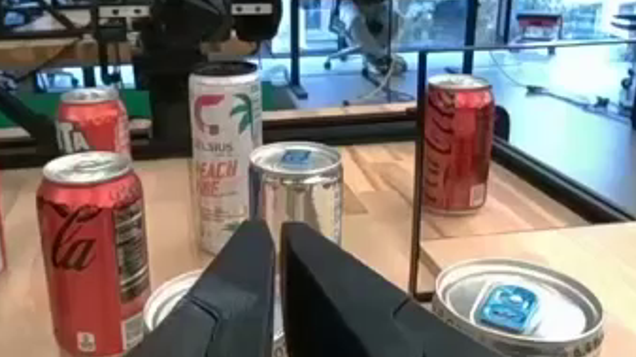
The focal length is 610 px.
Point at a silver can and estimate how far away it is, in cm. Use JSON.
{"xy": [297, 172], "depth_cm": 32.0}
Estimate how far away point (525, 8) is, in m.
3.932
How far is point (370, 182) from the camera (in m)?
0.655
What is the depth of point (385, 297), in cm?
7.4
